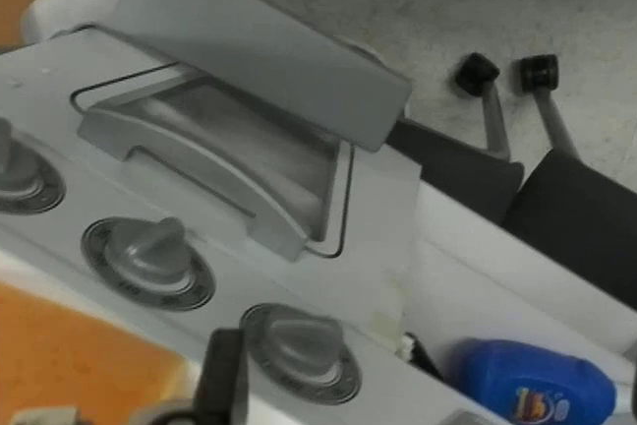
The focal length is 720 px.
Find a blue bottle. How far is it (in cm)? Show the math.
Location: (525, 388)
Edges: (447, 367), (612, 412)
Size in the image = √((612 - 447)² + (412 - 367)²) = 171 px
Physical size ≈ 11.9 cm
Depth = focal length · physical size / size in the image = 720 · 11.9 / 171 = 50.1 cm
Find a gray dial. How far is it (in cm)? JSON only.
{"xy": [305, 349], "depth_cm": 30.1}
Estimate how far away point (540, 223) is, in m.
0.677
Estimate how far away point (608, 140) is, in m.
1.093
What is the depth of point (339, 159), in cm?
52.1
